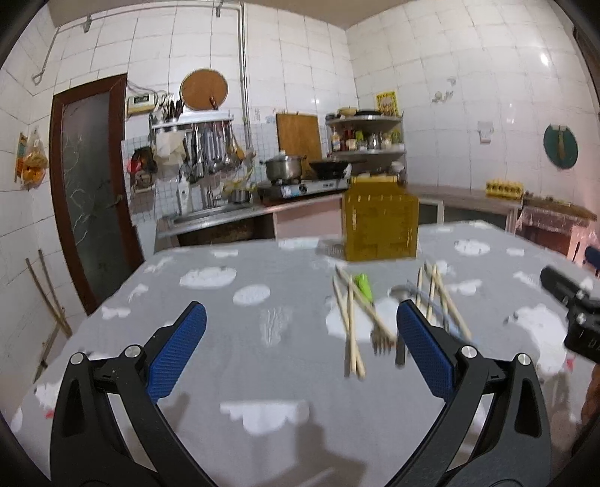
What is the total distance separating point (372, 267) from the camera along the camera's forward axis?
1.417 ft

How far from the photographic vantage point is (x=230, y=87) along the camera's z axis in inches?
57.76

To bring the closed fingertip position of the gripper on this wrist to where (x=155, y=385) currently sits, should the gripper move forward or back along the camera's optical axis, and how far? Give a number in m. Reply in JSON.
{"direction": "back", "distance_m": 0.076}

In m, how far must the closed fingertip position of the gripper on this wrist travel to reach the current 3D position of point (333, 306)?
0.208

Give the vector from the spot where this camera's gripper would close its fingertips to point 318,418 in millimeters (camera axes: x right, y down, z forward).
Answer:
(16, 118, 23)

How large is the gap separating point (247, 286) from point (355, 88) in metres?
2.625

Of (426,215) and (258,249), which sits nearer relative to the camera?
(258,249)

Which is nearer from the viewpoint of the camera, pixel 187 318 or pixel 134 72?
pixel 187 318

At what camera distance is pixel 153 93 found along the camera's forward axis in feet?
3.701

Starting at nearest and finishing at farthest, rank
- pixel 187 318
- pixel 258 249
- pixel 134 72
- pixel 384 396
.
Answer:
pixel 187 318 → pixel 384 396 → pixel 258 249 → pixel 134 72

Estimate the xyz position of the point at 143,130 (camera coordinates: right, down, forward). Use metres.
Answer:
(-1.067, -0.741, 1.192)

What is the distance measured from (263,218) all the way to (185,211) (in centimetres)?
58.2

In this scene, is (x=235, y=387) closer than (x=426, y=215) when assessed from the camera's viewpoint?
Yes

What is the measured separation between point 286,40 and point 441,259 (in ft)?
7.544

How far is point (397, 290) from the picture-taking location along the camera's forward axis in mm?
335

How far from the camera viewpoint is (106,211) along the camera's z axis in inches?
46.12

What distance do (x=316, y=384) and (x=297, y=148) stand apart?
1928 millimetres

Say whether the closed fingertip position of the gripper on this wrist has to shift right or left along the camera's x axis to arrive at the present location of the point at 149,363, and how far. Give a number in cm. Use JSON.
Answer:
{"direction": "left", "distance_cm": 5.1}

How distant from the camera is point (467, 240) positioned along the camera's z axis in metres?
0.490

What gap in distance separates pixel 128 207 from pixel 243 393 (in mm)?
1593

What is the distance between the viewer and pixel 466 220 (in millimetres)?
1205

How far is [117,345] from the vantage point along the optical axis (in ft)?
0.729

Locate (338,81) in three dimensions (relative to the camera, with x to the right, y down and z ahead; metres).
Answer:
(0.408, -1.667, 2.030)

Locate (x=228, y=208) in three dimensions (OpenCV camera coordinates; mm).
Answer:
(-439, -190, 1374)

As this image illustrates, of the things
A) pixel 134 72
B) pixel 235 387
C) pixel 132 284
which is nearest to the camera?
pixel 235 387

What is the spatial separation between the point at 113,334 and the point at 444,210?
5.439 ft

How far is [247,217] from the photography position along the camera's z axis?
4.171ft
